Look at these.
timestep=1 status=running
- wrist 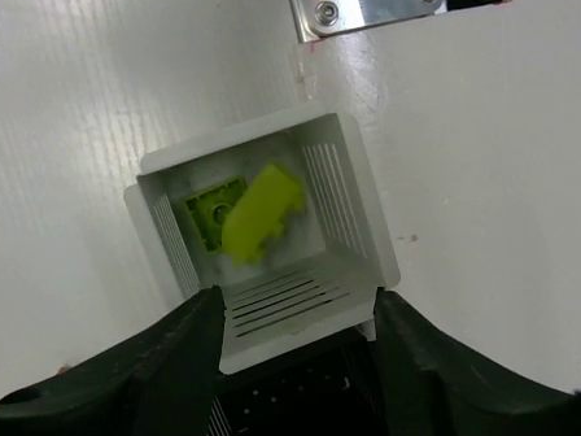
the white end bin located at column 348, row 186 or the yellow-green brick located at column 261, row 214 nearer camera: white end bin
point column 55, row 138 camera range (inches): 11
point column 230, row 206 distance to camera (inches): 11
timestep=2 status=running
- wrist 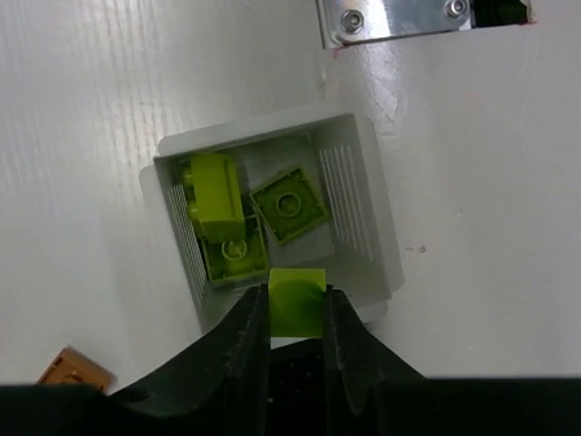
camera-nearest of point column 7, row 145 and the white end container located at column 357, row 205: white end container located at column 357, row 205
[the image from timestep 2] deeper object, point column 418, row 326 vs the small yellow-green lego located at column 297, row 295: point column 418, row 326
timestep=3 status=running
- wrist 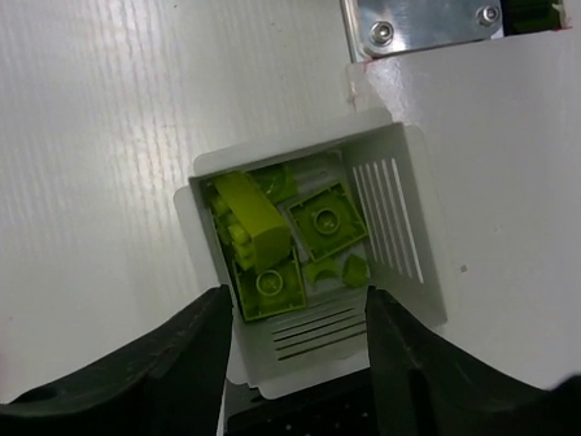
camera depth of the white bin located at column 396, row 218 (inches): 8
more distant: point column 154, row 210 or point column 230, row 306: point column 154, row 210
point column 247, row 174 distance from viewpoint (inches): 9
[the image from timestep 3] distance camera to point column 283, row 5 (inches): 11
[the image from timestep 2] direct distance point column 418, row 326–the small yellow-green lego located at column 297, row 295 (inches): 7
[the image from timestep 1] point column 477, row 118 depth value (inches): 12
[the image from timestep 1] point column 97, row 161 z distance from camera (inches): 11
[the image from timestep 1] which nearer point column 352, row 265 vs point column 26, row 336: point column 352, row 265
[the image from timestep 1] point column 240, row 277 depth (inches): 11
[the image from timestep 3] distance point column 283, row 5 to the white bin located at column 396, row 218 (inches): 5
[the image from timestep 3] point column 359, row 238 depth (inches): 10
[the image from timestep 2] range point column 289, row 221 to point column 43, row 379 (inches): 6
